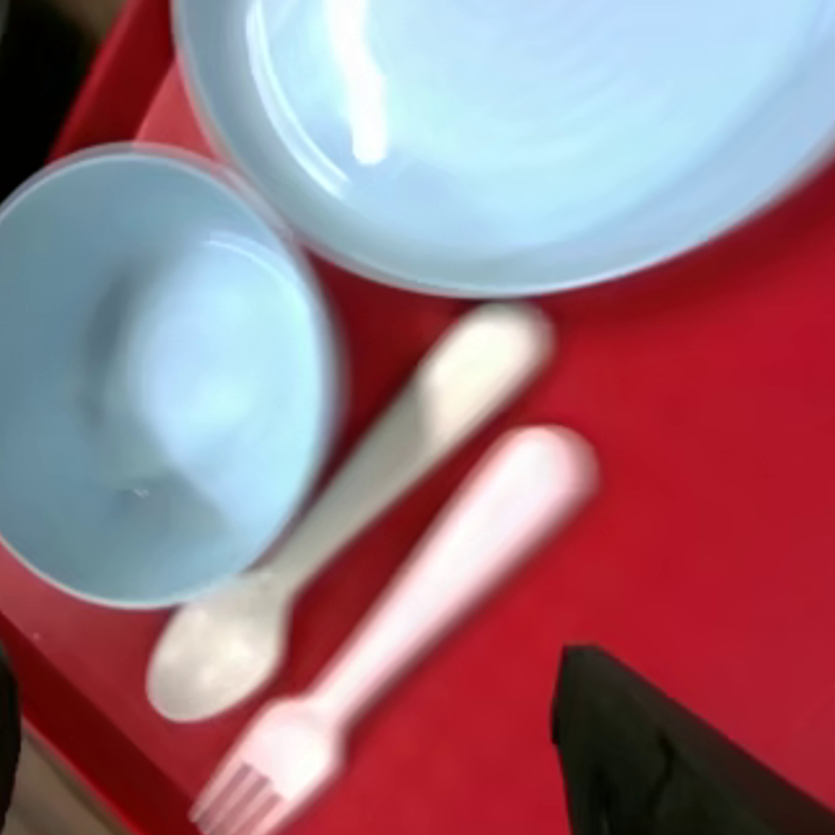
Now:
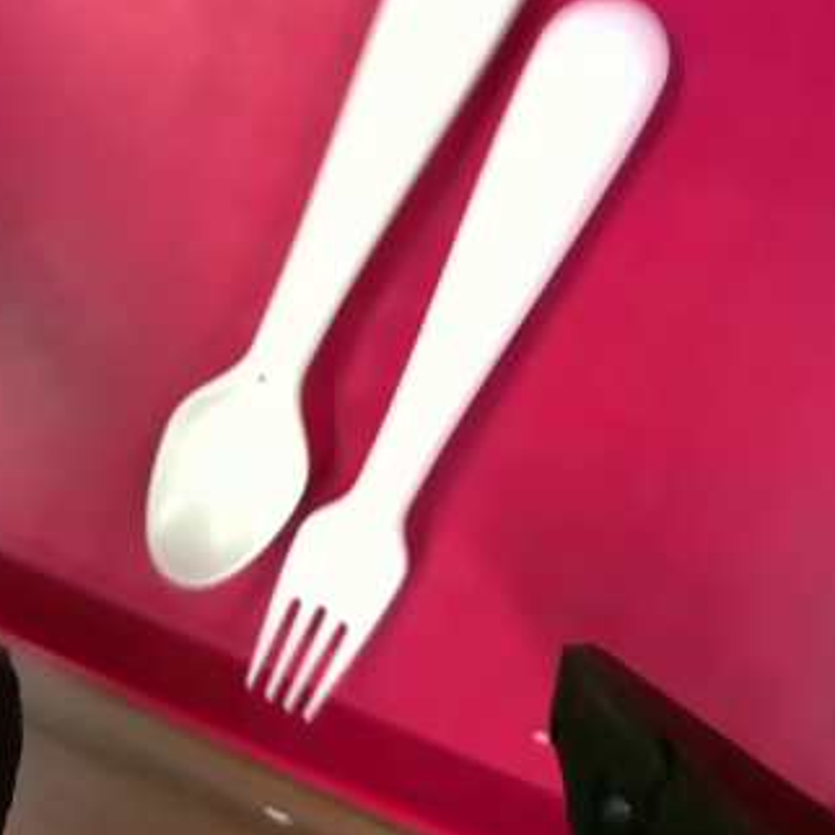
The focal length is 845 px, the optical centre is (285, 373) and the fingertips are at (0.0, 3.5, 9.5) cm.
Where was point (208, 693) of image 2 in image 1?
[157, 816]
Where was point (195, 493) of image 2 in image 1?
[196, 655]
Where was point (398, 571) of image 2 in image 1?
[332, 769]
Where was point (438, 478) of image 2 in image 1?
[379, 712]
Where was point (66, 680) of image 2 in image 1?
[51, 770]
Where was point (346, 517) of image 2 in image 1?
[301, 716]
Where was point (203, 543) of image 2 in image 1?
[186, 688]
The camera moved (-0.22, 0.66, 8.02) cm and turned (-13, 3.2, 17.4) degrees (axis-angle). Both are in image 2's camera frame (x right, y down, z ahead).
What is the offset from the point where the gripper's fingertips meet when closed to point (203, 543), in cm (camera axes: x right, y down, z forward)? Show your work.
Match in image 1: (186, 688)
Lens distortion: small, but the parallax is too slight for a reliable depth
Estimated depth: about 19.2 cm
Right of the camera = (x - centre x) * depth / focal length = (203 - 285) * 19.2 / 845 = -1.9 cm
Down from the camera = (y - centre y) * depth / focal length = (543 - 373) * 19.2 / 845 = 3.9 cm
From the fingertips = (right, down, depth) - fingertips = (-1.9, 3.9, 19.2) - (0.0, 3.5, 9.5) = (-1.9, 0.4, 9.7) cm
Between the fingers? no
